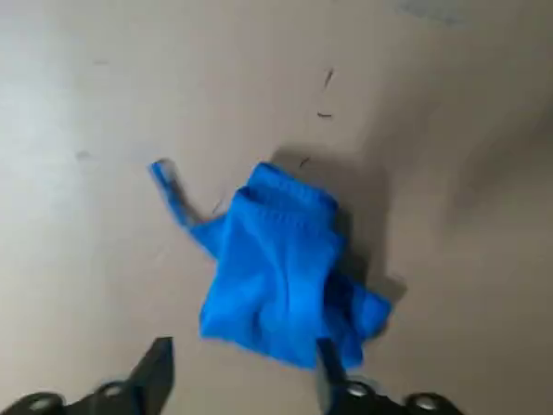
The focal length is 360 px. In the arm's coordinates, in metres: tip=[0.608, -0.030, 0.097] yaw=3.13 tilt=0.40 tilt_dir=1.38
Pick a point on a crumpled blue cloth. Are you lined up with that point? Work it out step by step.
Crumpled blue cloth: at (284, 274)
Going straight down, the gripper lands at: (258, 270)
Offset right in the image ≈ 0.015 m
Offset up in the image ≈ 0.002 m
Image right, in the arm's axes = (cos(yaw), sin(yaw)) = (cos(3.13), sin(3.13)) = (-1.000, 0.012)
Image up, in the arm's axes = (-sin(yaw), cos(yaw)) = (-0.012, -1.000)
Move = offset right * image right + offset up * image up = 0.015 * (-1.000, 0.012) + 0.002 * (-0.012, -1.000) = (-0.015, -0.002) m
Target = tip + move = (0.608, -0.030) + (-0.015, -0.002) = (0.593, -0.032) m
Distance to move = sqrt((-0.015)^2 + (-0.002)^2) = 0.015 m
Lined up (within 0.02 m)? 0.015 < 0.02, so yes
